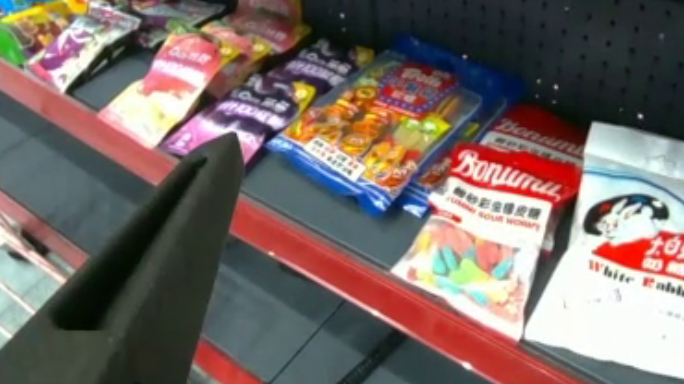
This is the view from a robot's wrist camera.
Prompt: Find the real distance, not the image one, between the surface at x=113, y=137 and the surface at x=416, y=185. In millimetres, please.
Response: 378 millimetres.

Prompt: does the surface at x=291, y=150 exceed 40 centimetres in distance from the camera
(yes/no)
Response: Yes.

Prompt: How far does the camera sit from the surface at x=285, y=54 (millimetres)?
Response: 824 millimetres.

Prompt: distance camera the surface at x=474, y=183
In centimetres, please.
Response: 56.5 centimetres.

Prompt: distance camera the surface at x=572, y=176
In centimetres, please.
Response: 54.8 centimetres.

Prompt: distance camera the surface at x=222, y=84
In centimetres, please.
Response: 76.4 centimetres.

